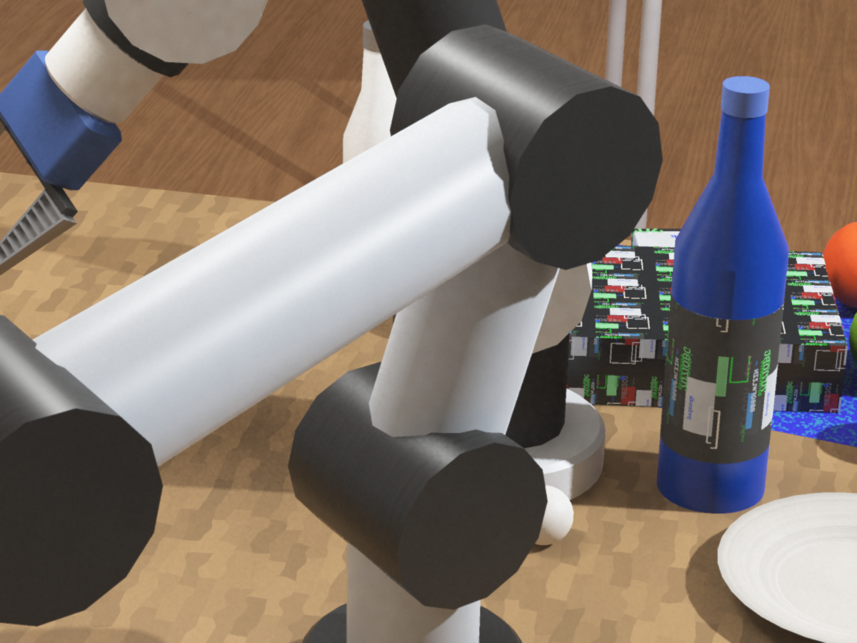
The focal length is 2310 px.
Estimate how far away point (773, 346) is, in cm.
155.4
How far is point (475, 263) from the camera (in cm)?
125.7
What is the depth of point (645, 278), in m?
1.792
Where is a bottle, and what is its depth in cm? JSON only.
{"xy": [725, 323], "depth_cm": 152.9}
